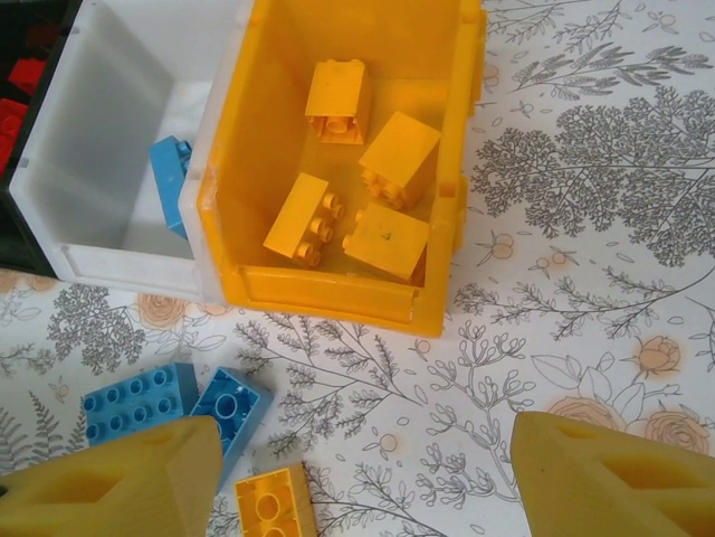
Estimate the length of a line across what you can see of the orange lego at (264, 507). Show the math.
Actual span: about 3.6 cm
Opposite edges: (239, 512), (310, 499)
Span in the image = sqrt((310 - 239)^2 + (512 - 499)^2) = 72 px
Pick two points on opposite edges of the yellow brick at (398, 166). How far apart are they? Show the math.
Actual span: about 4.8 cm
Opposite edges: (377, 196), (428, 126)
Span in the image = sqrt((428 - 377)^2 + (196 - 126)^2) = 87 px
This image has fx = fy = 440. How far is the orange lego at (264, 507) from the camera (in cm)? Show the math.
Depth = focal length * actual span / span in the image = 440 * 3.6 / 72 = 22.0 cm
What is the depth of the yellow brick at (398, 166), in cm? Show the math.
Depth = focal length * actual span / span in the image = 440 * 4.8 / 87 = 24.3 cm
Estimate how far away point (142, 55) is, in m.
0.30
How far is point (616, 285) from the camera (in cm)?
23.0
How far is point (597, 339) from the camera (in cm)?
22.5
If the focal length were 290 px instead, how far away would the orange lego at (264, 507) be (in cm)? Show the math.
Depth = focal length * actual span / span in the image = 290 * 3.6 / 72 = 14.5 cm
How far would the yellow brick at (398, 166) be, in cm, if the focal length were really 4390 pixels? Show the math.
Depth = focal length * actual span / span in the image = 4390 * 4.8 / 87 = 242.2 cm
